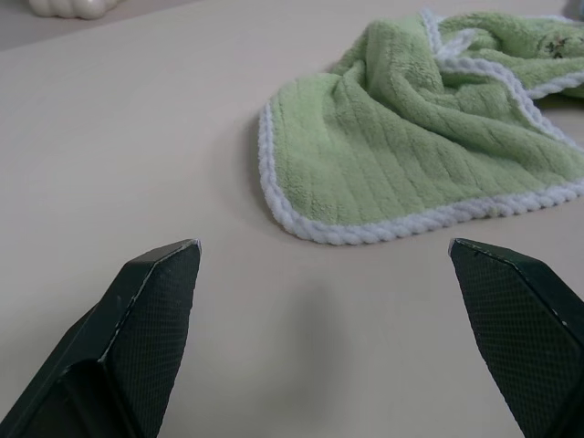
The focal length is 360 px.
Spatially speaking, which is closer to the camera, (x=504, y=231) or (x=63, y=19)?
(x=504, y=231)

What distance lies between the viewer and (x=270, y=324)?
145mm

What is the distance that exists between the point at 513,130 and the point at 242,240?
0.557 ft

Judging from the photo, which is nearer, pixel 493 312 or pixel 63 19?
pixel 493 312

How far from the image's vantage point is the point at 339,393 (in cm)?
12.5

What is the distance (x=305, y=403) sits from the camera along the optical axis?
0.122 m

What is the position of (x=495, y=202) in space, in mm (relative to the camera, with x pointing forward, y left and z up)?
(185, -105, 10)

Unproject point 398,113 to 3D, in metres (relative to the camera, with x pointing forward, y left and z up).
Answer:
(0.217, -0.064, 0.065)

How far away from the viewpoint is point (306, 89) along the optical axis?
243 mm

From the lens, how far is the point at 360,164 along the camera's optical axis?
0.672ft

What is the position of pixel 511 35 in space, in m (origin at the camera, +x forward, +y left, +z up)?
(0.273, -0.168, 0.143)

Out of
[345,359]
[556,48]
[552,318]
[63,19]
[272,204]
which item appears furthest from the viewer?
[63,19]

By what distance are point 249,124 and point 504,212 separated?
15.6cm

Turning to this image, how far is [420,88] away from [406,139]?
1.30 inches

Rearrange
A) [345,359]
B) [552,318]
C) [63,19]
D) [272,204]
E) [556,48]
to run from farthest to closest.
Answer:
1. [63,19]
2. [556,48]
3. [272,204]
4. [345,359]
5. [552,318]

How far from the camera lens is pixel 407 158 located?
0.206 metres

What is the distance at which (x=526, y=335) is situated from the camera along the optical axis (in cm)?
6.9

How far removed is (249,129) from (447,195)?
4.91 inches

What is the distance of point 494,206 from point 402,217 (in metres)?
0.048

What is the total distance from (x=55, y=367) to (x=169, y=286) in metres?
0.026

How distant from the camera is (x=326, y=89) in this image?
0.247 metres

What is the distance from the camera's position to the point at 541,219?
0.181 m
